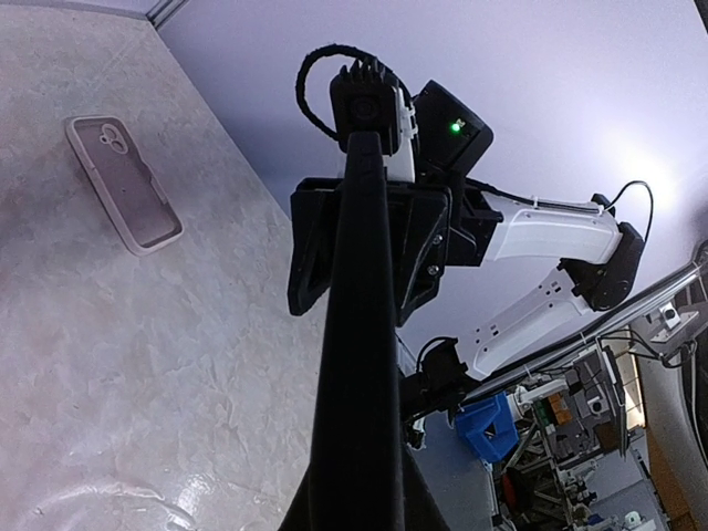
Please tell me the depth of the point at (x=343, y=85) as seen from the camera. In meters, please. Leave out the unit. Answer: 0.186
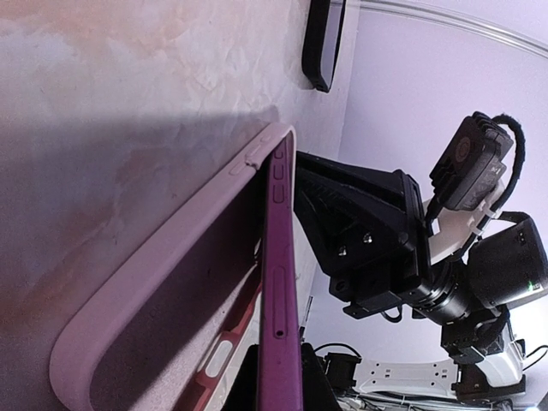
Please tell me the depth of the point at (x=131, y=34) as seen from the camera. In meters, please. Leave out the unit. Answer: 0.050
